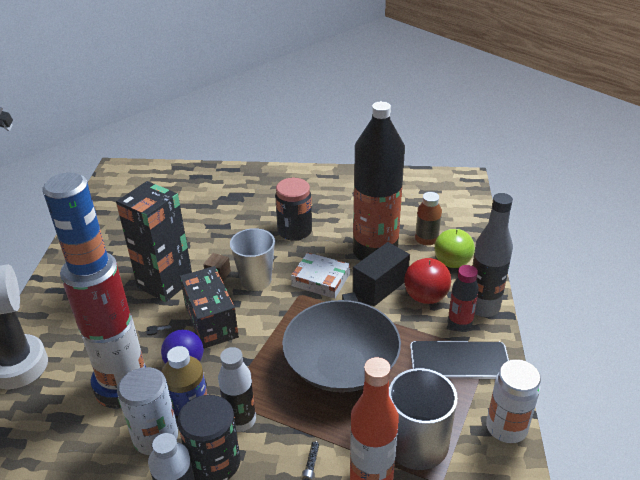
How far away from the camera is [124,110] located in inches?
138.42

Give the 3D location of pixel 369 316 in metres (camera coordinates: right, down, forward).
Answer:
(0.082, 0.127, 1.137)

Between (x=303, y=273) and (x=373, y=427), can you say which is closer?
(x=373, y=427)

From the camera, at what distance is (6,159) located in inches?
125.82

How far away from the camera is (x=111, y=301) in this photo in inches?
36.76

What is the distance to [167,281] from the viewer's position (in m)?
1.22

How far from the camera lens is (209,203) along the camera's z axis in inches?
57.89

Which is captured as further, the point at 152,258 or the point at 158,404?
the point at 152,258

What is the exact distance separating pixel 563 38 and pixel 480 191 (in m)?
2.60

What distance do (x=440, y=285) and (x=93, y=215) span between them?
590 millimetres

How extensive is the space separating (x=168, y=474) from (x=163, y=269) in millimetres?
413

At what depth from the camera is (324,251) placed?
1339 mm

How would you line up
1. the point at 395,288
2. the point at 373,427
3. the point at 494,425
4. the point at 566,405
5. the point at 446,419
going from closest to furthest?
the point at 373,427 → the point at 446,419 → the point at 494,425 → the point at 395,288 → the point at 566,405

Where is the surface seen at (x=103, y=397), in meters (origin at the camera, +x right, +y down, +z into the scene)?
(-0.327, 0.238, 1.037)

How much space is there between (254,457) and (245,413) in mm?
63

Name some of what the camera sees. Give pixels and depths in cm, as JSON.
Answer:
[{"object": "mug", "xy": [423, 404], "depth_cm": 100.7}]

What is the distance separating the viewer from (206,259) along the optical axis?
132.6cm

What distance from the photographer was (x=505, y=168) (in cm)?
311.6
